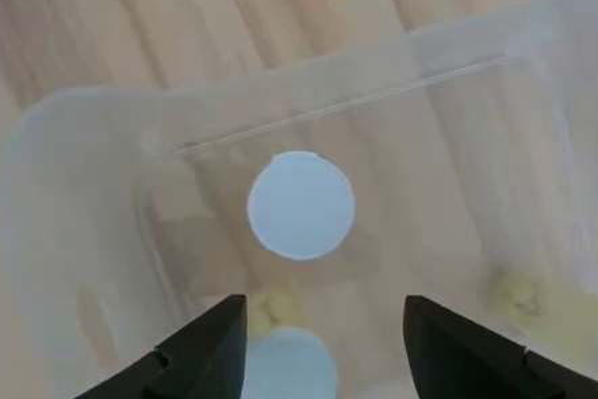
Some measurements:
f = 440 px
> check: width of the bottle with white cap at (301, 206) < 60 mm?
yes
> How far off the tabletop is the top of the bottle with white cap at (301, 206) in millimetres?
67
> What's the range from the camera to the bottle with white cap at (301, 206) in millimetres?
108
